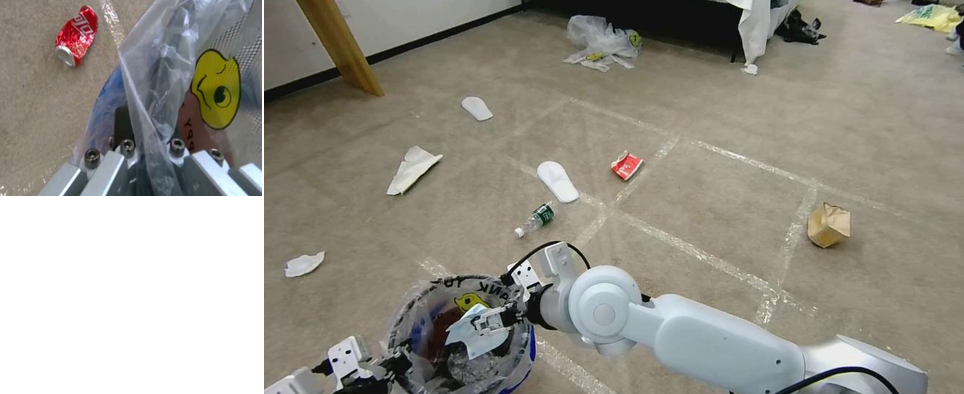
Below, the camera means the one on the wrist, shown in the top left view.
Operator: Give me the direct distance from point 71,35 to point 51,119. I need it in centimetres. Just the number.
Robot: 16.9
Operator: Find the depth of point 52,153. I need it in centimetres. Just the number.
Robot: 37.5
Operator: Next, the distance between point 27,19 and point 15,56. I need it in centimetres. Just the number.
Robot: 8.7
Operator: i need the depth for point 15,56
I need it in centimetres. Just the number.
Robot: 41.1
